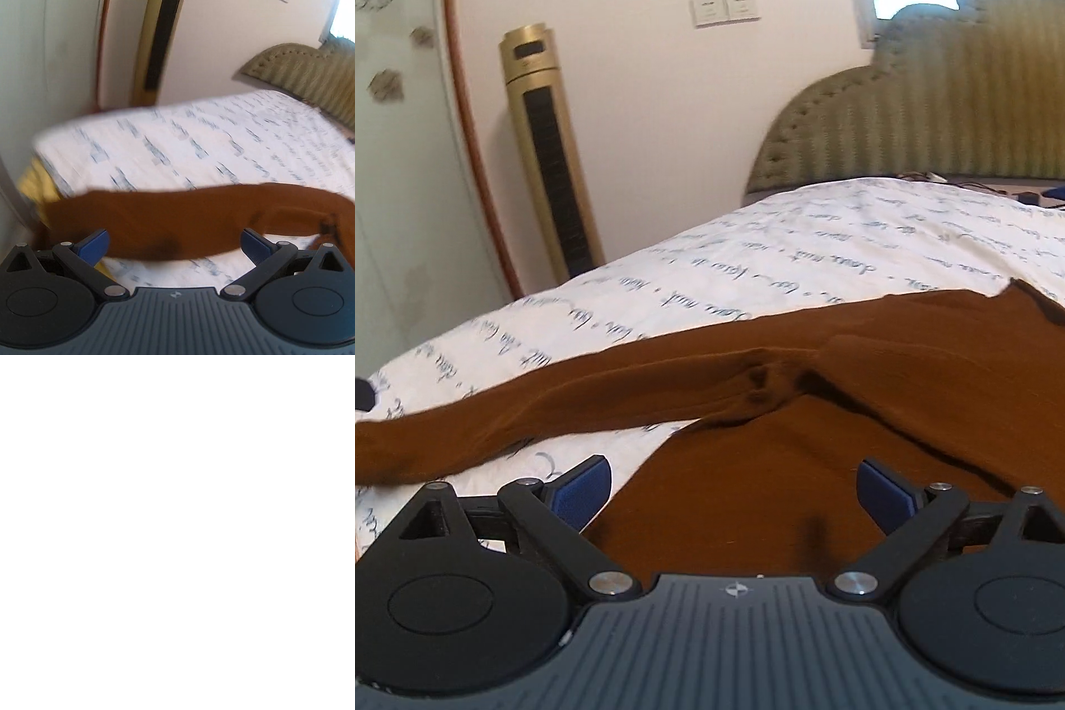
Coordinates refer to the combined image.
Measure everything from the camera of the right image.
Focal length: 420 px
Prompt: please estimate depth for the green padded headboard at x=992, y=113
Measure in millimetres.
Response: 887 millimetres.

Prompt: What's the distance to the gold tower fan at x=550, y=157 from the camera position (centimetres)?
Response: 80.6 centimetres.

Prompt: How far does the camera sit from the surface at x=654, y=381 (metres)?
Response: 0.280 metres.

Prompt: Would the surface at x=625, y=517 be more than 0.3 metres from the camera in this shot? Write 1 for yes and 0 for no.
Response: 0

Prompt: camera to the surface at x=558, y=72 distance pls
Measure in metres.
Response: 0.746 metres.

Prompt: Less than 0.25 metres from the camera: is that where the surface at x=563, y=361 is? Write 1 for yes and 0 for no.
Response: 0

